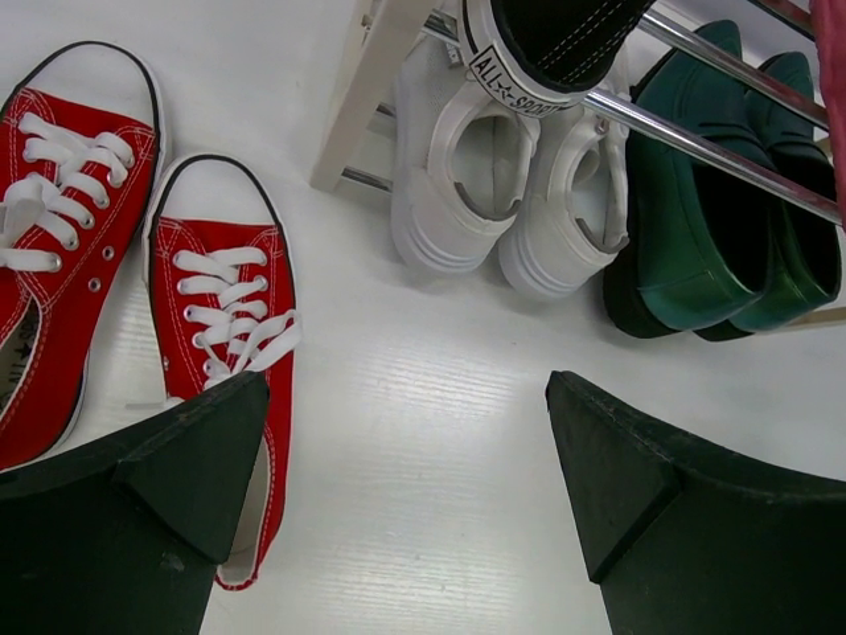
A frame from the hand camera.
> To put the red shoe at (83, 126) dead centre, is aiming the camera a bit more to the left the correct fix?
yes
> If a robot asked for the item further right, in the camera's view, chose wrongly, which did it take, the dark shoe at (694, 267) or the red shoe at (83, 126)?
the red shoe
> If the dark shoe at (694, 267) were pushed toward the right edge of the photo, would it get horizontally farther from the sneaker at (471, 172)?
yes
